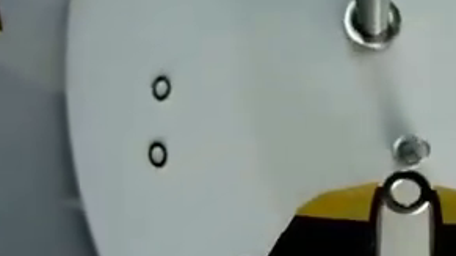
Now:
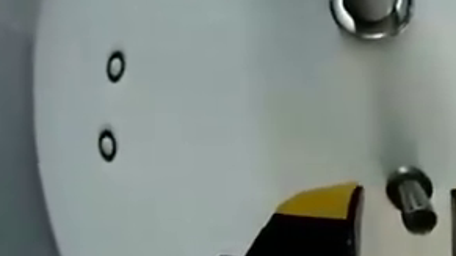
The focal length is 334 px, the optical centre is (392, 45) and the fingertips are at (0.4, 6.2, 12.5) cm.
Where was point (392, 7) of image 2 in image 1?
[387, 21]
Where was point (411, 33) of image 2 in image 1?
[402, 43]
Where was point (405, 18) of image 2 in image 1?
[396, 30]
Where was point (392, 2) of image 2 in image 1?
[387, 18]
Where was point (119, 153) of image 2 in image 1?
[169, 161]
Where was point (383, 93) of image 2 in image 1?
[385, 96]
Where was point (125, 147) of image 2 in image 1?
[174, 156]
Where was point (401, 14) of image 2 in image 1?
[394, 27]
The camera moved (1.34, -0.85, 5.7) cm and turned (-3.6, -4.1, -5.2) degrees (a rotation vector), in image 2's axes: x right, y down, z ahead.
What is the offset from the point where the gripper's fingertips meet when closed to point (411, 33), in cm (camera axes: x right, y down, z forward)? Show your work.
Same point in image 1: (402, 43)
Lens distortion: too large to triangulate
Estimated depth ≈ 15.5 cm
Right of the camera = (x − centre x) × depth ÷ focal length = (411 − 392) × 15.5 ÷ 334 = 0.9 cm
Down from the camera = (y − centre y) × depth ÷ focal length = (33 − 45) × 15.5 ÷ 334 = -0.6 cm
From the fingertips = (right, down, depth) − fingertips = (0.9, -0.6, 15.5) − (0.4, 6.2, 12.5) = (0.5, -6.8, 3.0) cm
If I closed now, would that point be between the fingertips? no
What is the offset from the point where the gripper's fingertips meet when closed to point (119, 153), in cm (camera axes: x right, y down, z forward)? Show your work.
Same point in image 1: (169, 161)
Lens distortion: too large to triangulate
Estimated depth ≈ 13.6 cm
Right of the camera ≈ -15.6 cm
Down from the camera ≈ 6.2 cm
From the fingertips = (right, down, depth) − fingertips = (-15.6, 6.2, 13.6) − (0.4, 6.2, 12.5) = (-16.0, 0.0, 1.1) cm
If I closed now, would that point be between the fingertips? no
